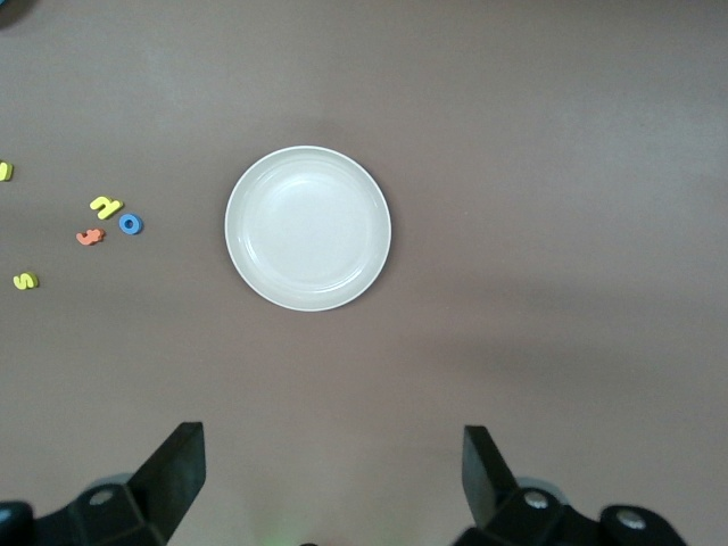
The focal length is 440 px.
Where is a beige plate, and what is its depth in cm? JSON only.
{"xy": [307, 228], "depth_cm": 54.6}
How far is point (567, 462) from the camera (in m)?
0.615
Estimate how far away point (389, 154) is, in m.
0.529
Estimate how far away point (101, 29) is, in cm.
50.2
